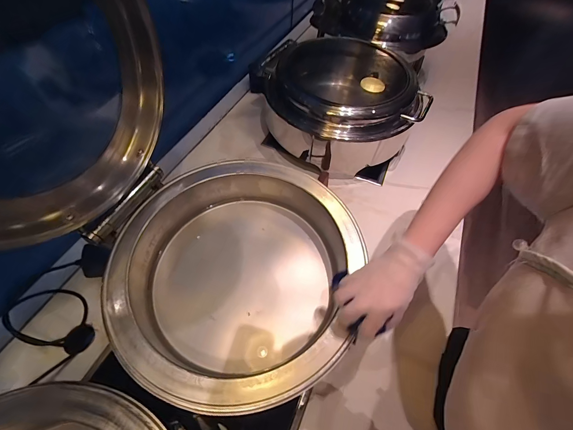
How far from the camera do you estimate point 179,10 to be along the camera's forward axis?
1246 mm

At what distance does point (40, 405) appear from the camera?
325 millimetres

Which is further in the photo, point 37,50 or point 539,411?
point 37,50

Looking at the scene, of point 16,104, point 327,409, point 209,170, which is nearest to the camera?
point 327,409

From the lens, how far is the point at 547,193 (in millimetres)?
265

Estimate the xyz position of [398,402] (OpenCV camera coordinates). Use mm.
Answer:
(196, 328, 468)

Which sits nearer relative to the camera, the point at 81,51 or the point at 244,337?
the point at 244,337

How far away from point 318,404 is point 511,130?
50.3 cm

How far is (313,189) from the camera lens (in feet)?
1.75

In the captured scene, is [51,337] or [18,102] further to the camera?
[18,102]

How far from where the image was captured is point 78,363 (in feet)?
1.54

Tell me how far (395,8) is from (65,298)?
1299 millimetres

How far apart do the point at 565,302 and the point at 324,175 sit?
1.681ft

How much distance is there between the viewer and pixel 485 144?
1.186 feet

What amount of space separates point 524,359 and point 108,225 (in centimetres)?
55.5

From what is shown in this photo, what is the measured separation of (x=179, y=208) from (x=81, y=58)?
864 mm

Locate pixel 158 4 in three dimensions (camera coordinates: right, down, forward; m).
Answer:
(-0.590, -0.967, 1.231)

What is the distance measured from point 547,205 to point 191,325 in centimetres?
50.8

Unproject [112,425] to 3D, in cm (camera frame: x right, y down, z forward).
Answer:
(-21.0, 25.4, 32.2)

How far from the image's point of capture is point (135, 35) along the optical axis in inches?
16.63

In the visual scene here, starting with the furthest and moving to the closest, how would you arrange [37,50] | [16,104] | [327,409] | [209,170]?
[37,50] > [16,104] > [209,170] > [327,409]

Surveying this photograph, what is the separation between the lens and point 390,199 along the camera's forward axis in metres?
0.71

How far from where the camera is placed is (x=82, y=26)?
35.84 inches
